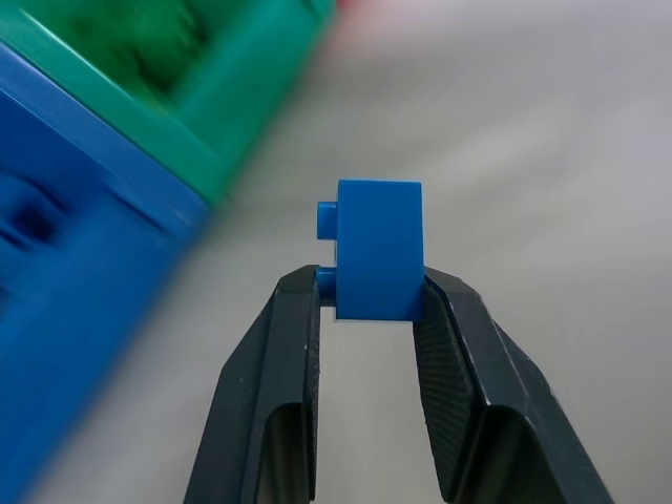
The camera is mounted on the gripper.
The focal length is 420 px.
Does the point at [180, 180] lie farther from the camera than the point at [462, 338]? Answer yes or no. Yes
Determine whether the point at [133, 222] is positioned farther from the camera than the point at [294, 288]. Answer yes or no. Yes
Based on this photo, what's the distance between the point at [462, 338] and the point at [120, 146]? Best guess: 11.4 cm.
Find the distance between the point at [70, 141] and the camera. It's 11.7 cm away.
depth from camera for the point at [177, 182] Roughly 13.4 cm from the viewpoint.
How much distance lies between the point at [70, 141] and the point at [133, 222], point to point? Around 2.8 cm.
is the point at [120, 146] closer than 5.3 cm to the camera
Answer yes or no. No
